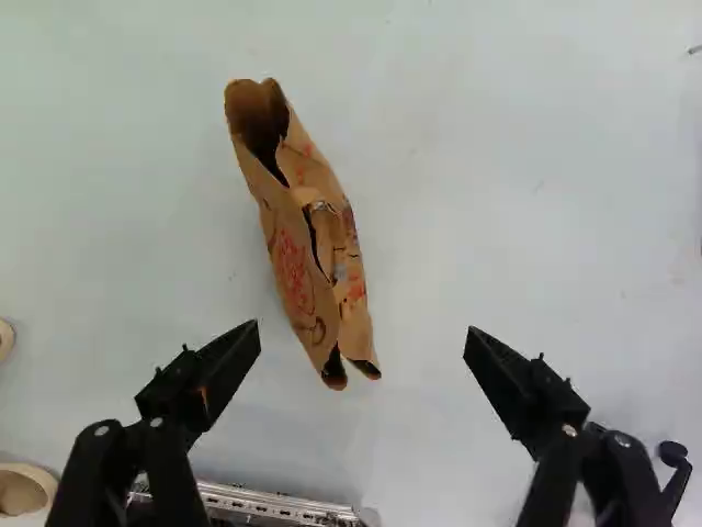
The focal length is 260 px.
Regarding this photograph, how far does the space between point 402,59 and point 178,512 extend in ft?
2.724

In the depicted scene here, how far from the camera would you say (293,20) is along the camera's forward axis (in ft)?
1.913

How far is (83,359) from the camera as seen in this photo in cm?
54.4

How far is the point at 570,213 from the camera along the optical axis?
743mm

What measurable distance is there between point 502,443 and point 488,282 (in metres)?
0.459

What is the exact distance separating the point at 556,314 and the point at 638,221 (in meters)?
0.419

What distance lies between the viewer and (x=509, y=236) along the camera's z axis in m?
0.708

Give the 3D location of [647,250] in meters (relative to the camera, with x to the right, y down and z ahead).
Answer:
(0.910, -0.075, 0.806)

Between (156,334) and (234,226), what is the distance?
29.1cm

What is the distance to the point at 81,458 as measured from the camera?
0.087 m

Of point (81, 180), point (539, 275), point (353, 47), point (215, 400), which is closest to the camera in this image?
point (215, 400)

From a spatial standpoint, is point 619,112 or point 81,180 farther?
point 619,112

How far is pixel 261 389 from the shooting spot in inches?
24.10

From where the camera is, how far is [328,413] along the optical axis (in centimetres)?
64.1

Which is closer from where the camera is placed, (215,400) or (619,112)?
(215,400)

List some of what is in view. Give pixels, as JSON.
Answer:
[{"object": "brown paper bag", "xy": [327, 236]}]

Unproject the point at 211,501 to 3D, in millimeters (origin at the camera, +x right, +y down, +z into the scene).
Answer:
(-327, 494, 553)

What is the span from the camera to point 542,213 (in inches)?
28.51
